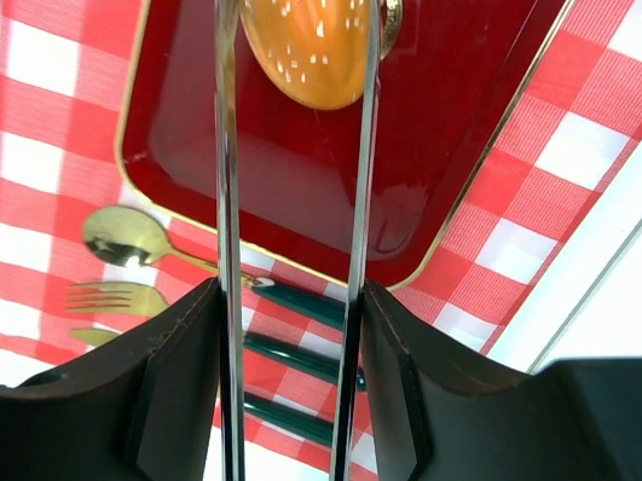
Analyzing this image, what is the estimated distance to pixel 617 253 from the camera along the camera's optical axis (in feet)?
0.82

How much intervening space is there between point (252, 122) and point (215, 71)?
0.095 feet

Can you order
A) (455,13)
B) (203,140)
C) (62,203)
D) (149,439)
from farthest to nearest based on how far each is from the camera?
(62,203), (203,140), (455,13), (149,439)

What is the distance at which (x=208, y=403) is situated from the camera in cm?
12.3

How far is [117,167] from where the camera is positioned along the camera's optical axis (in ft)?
0.83

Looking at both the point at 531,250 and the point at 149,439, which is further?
the point at 531,250

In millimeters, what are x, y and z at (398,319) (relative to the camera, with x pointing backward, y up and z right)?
(-104, -17, 17)

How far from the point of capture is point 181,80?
226 millimetres

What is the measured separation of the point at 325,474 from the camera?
0.34 metres

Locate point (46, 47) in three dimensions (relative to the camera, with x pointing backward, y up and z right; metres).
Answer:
(-0.223, 0.094, -0.133)

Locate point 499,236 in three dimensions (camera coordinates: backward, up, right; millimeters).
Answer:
(-242, 2, 91)

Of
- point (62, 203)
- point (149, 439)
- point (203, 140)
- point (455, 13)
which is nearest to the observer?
point (149, 439)

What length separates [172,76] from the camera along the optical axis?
0.23m

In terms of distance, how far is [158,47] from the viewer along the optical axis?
216 mm

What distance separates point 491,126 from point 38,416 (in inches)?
8.13

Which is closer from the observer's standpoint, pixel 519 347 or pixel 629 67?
pixel 629 67

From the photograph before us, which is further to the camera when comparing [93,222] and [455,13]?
[93,222]

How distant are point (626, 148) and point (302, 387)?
22.4cm

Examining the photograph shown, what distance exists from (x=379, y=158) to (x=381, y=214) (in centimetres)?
2.9

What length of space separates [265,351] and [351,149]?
0.451 ft

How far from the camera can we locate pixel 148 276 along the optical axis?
28.4 centimetres

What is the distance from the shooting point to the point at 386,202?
242 mm

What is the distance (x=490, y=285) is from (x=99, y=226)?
0.22 metres
